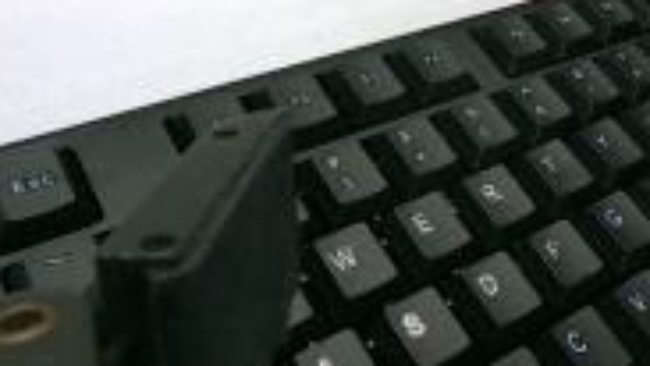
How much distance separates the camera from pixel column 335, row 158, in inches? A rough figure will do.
7
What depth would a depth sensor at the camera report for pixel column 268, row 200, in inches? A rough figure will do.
4
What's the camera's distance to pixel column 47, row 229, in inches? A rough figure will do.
6
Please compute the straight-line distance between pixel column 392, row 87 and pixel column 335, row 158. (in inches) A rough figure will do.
1
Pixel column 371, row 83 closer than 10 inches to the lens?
yes
